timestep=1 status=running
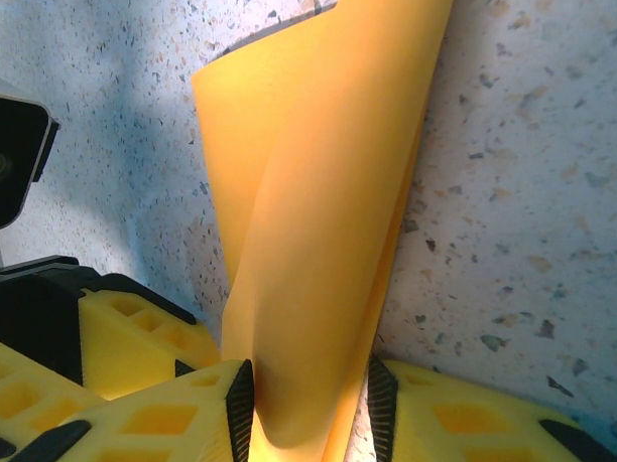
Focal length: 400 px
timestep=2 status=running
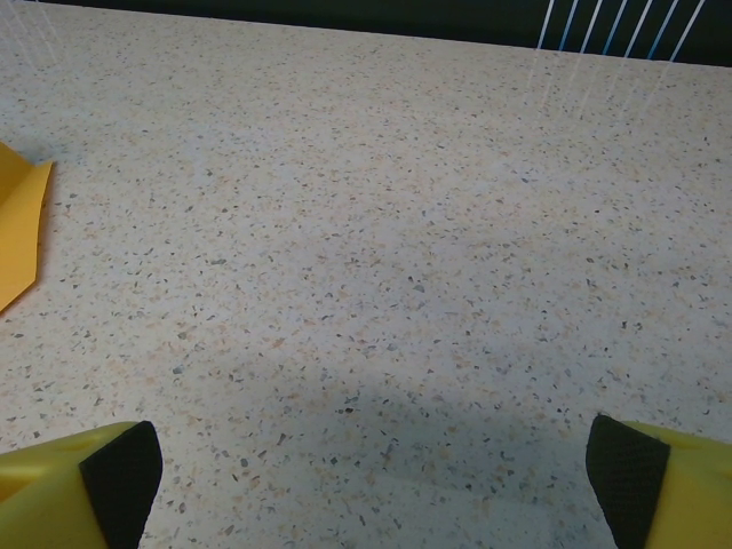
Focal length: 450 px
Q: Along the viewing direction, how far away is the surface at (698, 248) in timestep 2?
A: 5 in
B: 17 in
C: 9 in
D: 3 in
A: C
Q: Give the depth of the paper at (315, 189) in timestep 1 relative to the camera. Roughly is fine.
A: 3 in
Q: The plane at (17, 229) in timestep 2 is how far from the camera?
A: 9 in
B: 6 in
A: A
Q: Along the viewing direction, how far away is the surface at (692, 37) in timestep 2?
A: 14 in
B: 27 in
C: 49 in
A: A
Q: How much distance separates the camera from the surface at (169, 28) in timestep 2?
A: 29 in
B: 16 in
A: B
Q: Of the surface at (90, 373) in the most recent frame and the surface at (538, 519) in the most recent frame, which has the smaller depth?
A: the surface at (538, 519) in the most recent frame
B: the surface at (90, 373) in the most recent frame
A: A
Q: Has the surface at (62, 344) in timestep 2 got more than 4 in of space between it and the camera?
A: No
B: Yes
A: B
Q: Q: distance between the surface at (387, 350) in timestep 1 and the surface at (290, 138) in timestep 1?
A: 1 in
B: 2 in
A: B
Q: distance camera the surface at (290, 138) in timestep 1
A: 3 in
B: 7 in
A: A
